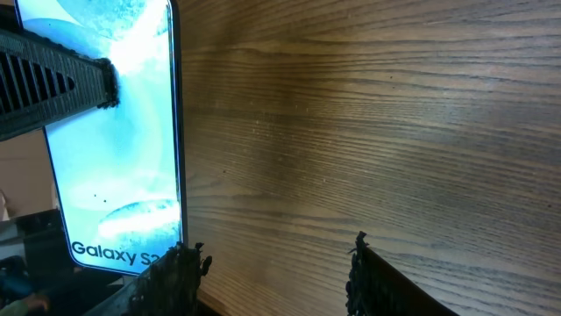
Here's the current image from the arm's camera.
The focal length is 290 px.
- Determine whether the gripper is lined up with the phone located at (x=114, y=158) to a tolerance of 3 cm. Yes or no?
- no
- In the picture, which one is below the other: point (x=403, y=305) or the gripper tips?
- point (x=403, y=305)
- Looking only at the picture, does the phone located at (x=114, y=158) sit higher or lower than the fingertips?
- higher
